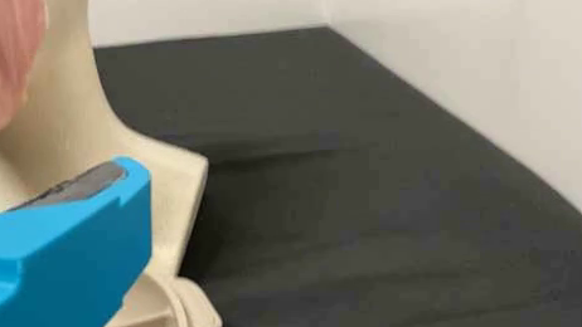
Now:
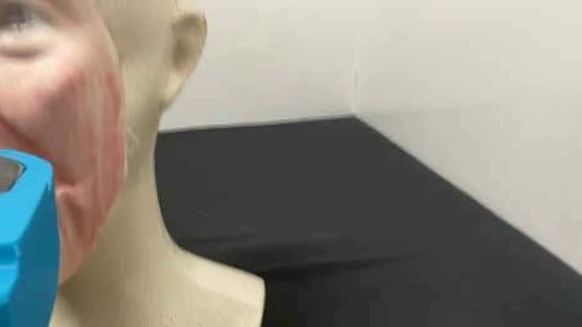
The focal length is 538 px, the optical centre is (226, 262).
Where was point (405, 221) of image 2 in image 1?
[359, 118]
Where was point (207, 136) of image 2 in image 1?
[178, 46]
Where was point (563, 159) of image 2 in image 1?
[505, 44]
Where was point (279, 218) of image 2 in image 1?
[239, 118]
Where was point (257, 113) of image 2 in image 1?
[230, 24]
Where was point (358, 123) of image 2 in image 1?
[330, 32]
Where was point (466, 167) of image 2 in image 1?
[424, 66]
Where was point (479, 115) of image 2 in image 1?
[436, 9]
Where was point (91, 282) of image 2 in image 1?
[32, 143]
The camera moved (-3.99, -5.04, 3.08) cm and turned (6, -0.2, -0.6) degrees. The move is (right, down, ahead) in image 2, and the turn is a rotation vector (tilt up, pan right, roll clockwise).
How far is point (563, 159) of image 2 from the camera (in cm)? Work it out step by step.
Same point in image 1: (505, 44)
Lens distortion: too large to triangulate
Depth ≈ 47.8 cm
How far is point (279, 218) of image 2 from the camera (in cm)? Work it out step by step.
Same point in image 1: (239, 118)
Lens distortion: small
Without the rotation = (239, 118) rotated by (-6, 0.2, 0.6) degrees = (242, 177)
Parallax in y = 177 − 218 = -41 px
Pixels from centre = 177 − 262 = -85 px
Depth = (focal length × move down − pixels from centre × move ahead) / parallax = (538 × (-5.04) − (-85) × 3.08) / (-41) = (-2711.52 − (-261.8)) / (-41) = -2449.72 / (-41) = 59.7 cm
